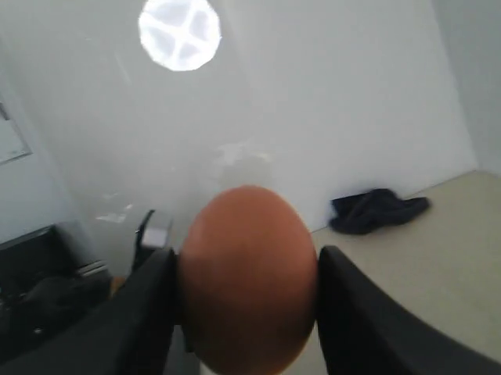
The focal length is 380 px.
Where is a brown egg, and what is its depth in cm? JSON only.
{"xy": [247, 257], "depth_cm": 10.5}
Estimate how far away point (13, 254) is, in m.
0.799
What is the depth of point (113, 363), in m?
0.065
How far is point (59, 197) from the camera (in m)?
0.784
